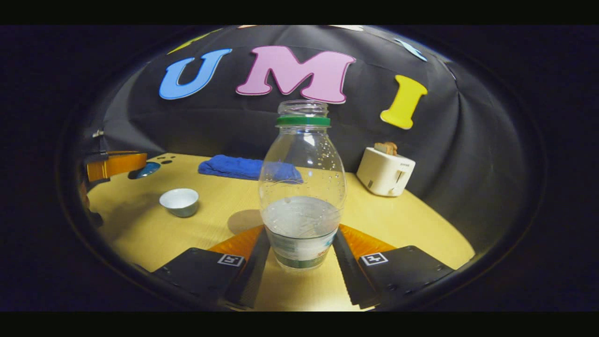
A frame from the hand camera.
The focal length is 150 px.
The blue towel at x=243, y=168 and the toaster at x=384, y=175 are 0.469 m apart.
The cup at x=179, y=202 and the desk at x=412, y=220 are 0.595 m apart.
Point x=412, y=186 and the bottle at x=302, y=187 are 0.956 m apart.
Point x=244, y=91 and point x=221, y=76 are 0.156 m apart.
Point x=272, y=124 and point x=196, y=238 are 0.480 m apart.
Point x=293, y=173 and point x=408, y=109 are 0.717 m apart.
